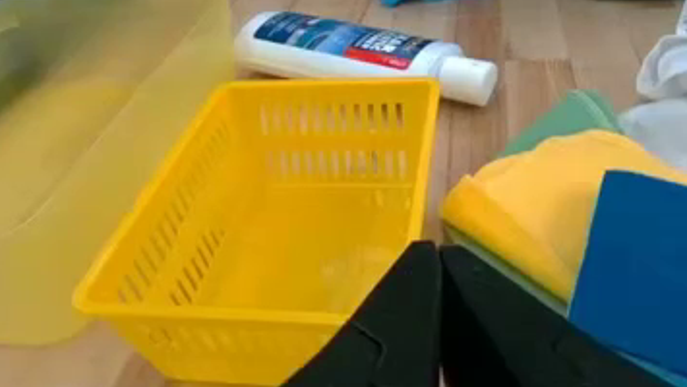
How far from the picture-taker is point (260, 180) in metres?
0.34

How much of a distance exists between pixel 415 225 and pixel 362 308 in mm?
148

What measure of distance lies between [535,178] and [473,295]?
9.12 inches

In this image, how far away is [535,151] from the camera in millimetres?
315

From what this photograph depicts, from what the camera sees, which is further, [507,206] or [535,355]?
[507,206]

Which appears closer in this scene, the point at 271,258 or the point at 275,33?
the point at 271,258

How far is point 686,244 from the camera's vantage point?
244mm

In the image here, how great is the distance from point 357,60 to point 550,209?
0.16 metres

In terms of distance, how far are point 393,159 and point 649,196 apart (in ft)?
0.40

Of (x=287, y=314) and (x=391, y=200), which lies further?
(x=391, y=200)

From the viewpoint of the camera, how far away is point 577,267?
0.841ft

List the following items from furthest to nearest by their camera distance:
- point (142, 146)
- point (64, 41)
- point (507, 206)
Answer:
point (64, 41) → point (142, 146) → point (507, 206)

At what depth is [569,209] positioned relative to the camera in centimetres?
28.3

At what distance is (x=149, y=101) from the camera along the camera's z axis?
324mm

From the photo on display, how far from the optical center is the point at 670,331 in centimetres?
21.0

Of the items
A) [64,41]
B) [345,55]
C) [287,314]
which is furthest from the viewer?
[64,41]

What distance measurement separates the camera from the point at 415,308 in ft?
0.26

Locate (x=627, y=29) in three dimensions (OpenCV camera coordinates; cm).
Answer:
(20.7, -11.9, 43.7)

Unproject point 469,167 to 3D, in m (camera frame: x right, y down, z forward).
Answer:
(0.069, -0.014, 0.338)

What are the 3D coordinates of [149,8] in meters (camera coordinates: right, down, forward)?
(-0.133, -0.128, 0.438)

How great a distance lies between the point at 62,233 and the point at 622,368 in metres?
0.24

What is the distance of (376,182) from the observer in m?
0.33

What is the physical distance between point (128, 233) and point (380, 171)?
0.13m
